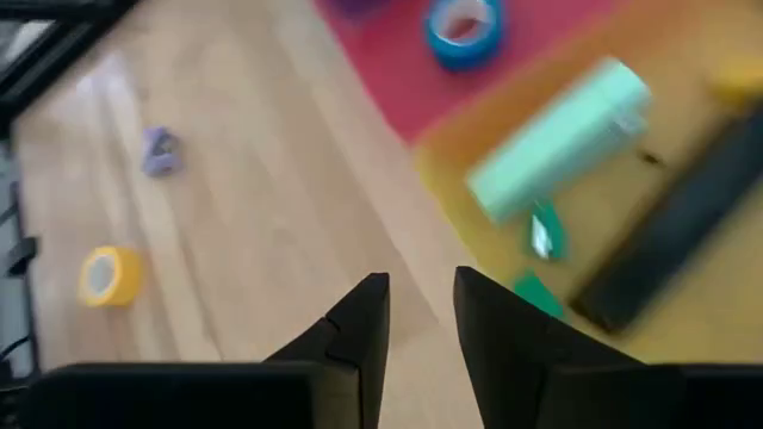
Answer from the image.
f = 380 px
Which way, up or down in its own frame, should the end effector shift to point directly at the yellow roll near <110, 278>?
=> Down
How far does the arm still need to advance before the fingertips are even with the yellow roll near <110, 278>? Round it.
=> Around 25 cm
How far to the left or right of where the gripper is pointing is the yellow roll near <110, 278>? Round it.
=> Left: 29 cm
